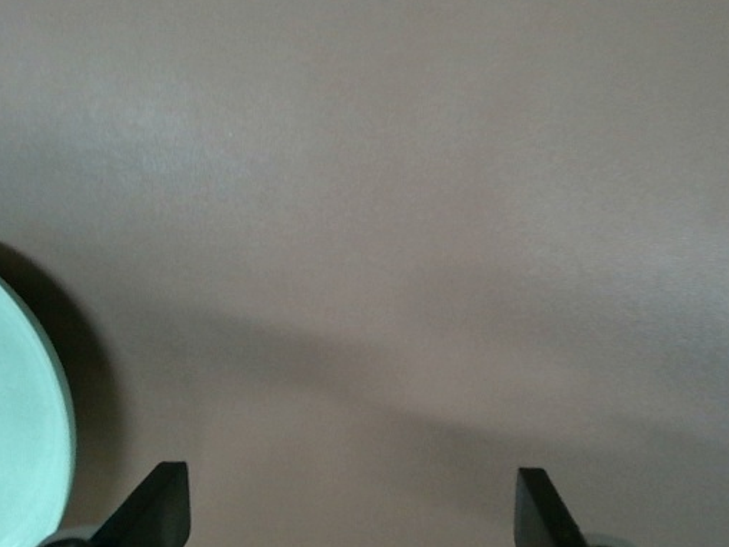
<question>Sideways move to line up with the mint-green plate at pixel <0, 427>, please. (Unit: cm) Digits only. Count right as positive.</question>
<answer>-17.7</answer>
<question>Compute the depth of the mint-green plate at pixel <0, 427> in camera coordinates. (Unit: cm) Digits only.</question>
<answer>26.5</answer>
